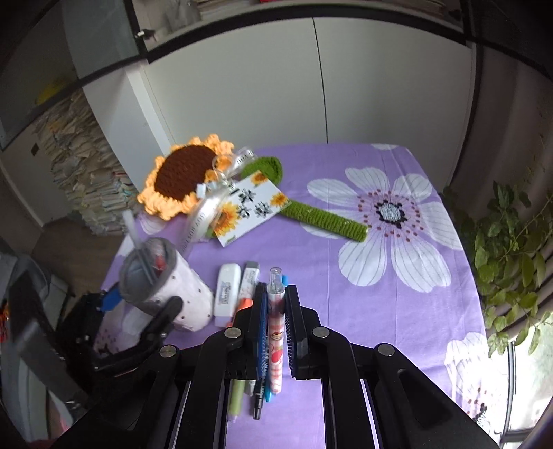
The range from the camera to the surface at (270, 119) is 57.6 cm.
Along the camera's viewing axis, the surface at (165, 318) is 15.0 cm out.
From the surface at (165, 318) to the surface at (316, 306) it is 15.2 cm.
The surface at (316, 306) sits 21.9 cm from the camera.
